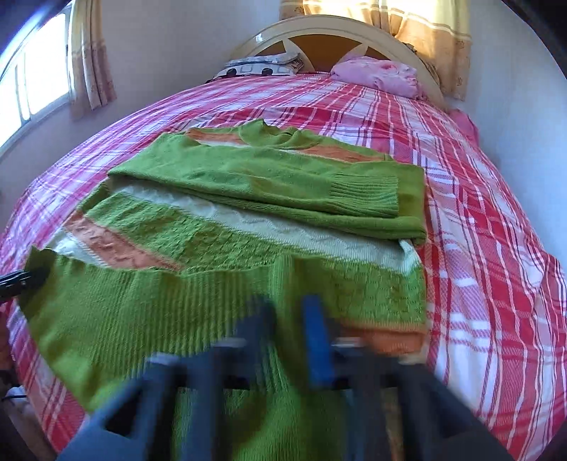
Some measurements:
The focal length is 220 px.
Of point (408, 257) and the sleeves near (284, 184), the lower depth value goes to point (408, 257).
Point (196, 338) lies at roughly 4.1 inches from the camera.
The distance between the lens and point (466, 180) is 10.6 inches.
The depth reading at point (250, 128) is 13.3 inches.
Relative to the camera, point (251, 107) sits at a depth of 18.7 inches.
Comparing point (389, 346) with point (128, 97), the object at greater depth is point (128, 97).
